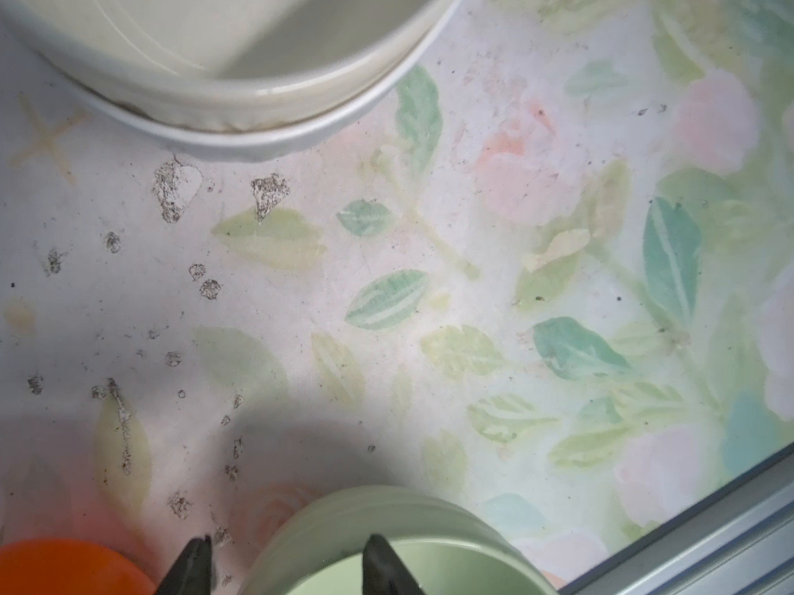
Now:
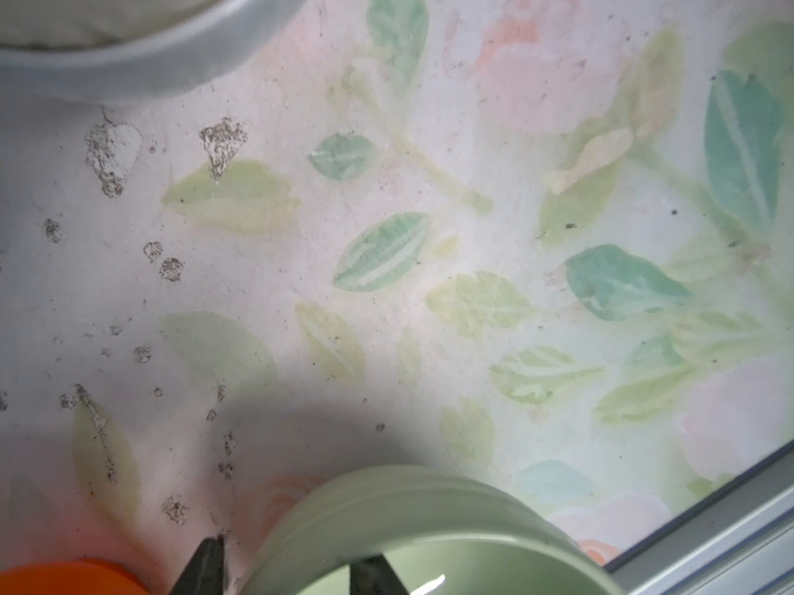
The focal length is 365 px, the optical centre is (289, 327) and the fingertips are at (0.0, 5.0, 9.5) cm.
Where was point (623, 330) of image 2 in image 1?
[576, 388]
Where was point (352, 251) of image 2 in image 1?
[363, 294]
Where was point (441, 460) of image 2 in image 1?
[420, 483]
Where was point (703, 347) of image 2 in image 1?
[638, 411]
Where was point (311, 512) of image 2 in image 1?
[316, 516]
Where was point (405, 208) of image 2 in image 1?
[410, 265]
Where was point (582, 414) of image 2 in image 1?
[540, 456]
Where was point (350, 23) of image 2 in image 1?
[382, 117]
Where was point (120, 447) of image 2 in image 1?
[139, 440]
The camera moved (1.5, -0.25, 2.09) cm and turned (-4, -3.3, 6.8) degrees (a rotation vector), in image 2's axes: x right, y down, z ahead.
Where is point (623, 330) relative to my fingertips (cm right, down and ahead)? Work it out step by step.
In image 1: (576, 388)
Lens distortion: small
Corrected for the turn = (576, 388) rotated by (4, 3.3, -6.8) degrees = (614, 327)
Parallax in x = 614 - 623 = -9 px, too small to triangulate
Estimated depth ≈ 13.3 cm
Right of the camera = (x - centre x) * depth / focal length = (623 - 289) * 13.3 / 365 = 12.2 cm
Down from the camera = (y - centre y) * depth / focal length = (330 - 327) * 13.3 / 365 = 0.1 cm
Offset = (right, down, depth) - fingertips = (12.2, 0.1, 13.3) - (0.0, 5.0, 9.5) = (12.2, -4.9, 3.8) cm
Between the fingers? no
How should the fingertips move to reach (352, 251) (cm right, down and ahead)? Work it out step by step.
In image 1: (363, 294)
Lens distortion: small
Corrected for the turn = (363, 294) rotated by (4, 3.3, -6.8) degrees = (380, 258)
Parallax in x = 380 - 352 = 28 px
Pixels from centre = 380 - 289 = 91 px
Depth = (focal length * move right - pixels from centre * move ahead) / parallax = (365 * 1.5 - 91 * 2.09) / 28 = (547.5 - 190.19) / 28 = 357.31 / 28 = 12.8 cm
Right of the camera ≈ 2.2 cm
Down from the camera ≈ -2.5 cm
Offset = (right, down, depth) - fingertips = (2.2, -2.5, 12.8) - (0.0, 5.0, 9.5) = (2.2, -7.5, 3.3) cm
Between the fingers? no
